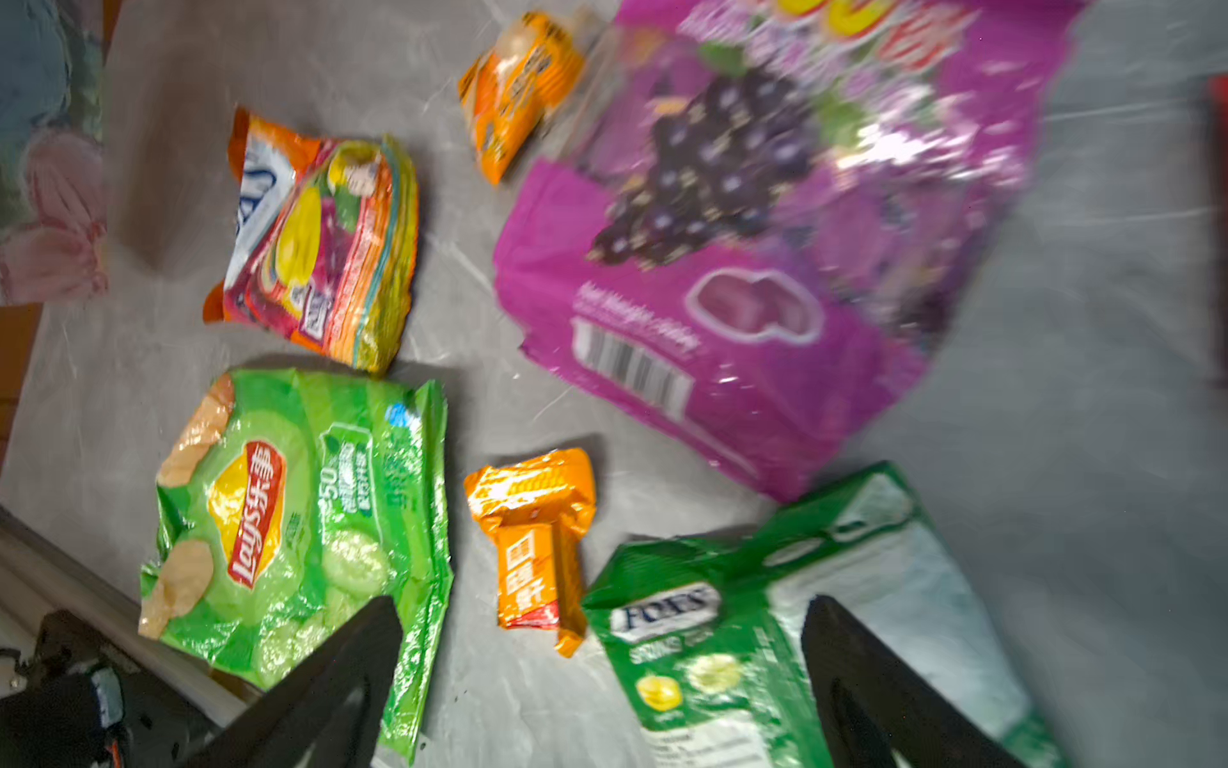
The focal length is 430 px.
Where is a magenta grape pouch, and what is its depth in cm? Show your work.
Position in the image: (739, 251)
Edge pixels: (590, 67), (973, 274)
Apparent size = √((973 - 590)² + (274 - 67)²) = 435 px
True size ≈ 14.2 cm
Depth = focal length · true size / apparent size = 430 · 14.2 / 435 = 14.0 cm
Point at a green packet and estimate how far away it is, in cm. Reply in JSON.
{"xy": [692, 606], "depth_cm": 16.4}
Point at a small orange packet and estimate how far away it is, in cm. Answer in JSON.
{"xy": [535, 500], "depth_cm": 20.4}
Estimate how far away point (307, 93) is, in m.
0.32
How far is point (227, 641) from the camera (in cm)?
26.0
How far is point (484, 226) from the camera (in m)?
0.25
